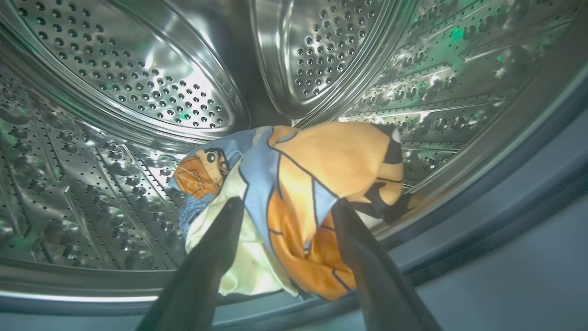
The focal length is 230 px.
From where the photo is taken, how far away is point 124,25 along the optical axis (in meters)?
0.24

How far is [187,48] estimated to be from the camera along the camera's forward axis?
0.27 m

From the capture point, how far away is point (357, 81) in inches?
12.78

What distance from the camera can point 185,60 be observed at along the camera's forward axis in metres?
0.28

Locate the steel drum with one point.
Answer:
(137, 69)

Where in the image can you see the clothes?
(321, 156)

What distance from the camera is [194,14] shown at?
0.24m

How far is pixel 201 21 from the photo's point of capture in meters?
0.24
